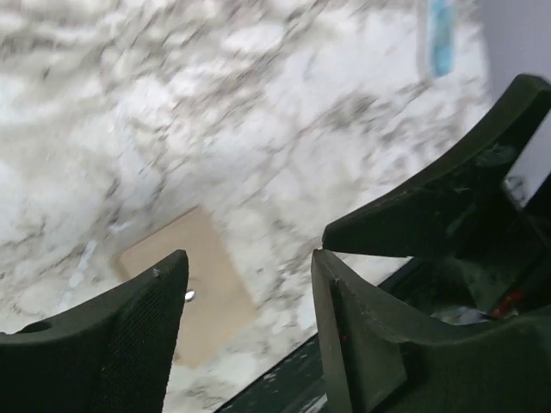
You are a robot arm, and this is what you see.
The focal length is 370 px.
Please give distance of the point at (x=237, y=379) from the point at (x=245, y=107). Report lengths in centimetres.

They're about 23.9 centimetres apart.

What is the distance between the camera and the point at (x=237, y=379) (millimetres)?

Roughly 325 millimetres.

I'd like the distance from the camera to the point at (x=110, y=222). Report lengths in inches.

The point at (x=110, y=222) sits about 10.3 inches away.

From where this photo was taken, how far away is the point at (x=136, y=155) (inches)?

10.7 inches, roughly.

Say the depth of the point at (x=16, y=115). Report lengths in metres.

Approximately 0.227 metres.

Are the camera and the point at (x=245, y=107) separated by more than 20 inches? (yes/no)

no

